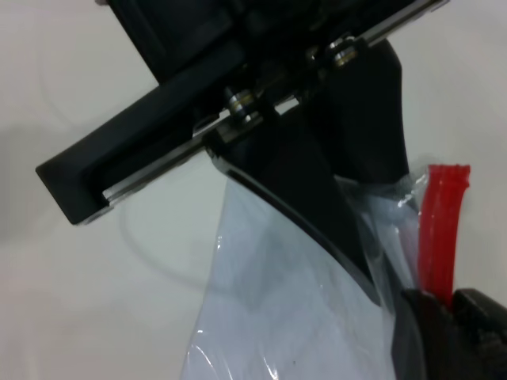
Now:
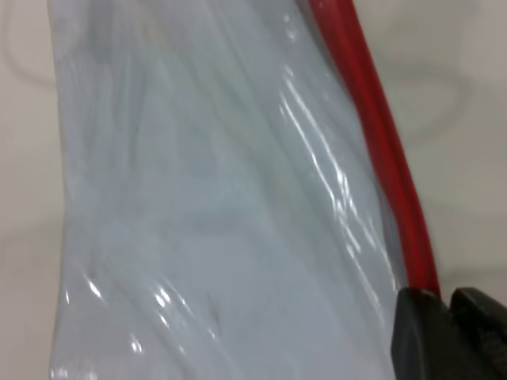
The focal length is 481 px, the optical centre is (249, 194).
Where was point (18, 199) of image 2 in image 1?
[133, 327]
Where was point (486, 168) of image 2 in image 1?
out of view
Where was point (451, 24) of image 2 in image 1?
out of view
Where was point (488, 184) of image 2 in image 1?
out of view
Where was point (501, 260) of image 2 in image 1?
out of view
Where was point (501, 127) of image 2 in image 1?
out of view
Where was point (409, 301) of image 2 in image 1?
on the gripper
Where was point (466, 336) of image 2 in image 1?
on the gripper
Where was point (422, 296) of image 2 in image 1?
on the gripper
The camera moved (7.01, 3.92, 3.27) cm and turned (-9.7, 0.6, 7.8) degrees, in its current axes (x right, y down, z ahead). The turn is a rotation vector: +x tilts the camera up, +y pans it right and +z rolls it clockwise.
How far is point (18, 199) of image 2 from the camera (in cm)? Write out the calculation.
In image 1: (133, 327)
Lens distortion: small
Corrected for the turn = (133, 327) rotated by (9.7, -0.6, -7.8) degrees = (145, 257)
Parallax in x = 145 - 18 = 127 px
Pixels from centre = 145 - 249 = -104 px
Depth = (focal length · move right - pixels from centre · move ahead) / parallax = (481 · 7.01 - (-104) · 3.27) / 127 = (3371.81 - (-340.08)) / 127 = 3711.89 / 127 = 29.2 cm
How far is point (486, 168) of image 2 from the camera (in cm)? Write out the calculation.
In image 1: out of view, so can't triangulate
Depth by eye ≈ 21.7 cm
